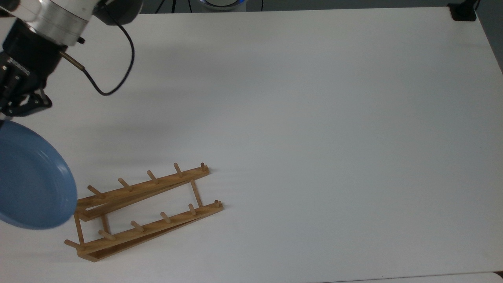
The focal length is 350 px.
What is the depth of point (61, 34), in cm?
50.7
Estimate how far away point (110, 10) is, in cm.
60.6
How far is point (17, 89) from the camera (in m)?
0.53
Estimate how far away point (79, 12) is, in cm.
50.9
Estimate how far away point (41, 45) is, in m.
0.51
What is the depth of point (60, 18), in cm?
49.6
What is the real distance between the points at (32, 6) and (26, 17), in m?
0.02
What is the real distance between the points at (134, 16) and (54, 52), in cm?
17.2
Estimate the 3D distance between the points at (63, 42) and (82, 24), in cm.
4.3
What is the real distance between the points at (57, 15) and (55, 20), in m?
0.007
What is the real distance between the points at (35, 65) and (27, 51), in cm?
2.1
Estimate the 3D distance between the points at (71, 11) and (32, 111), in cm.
16.9
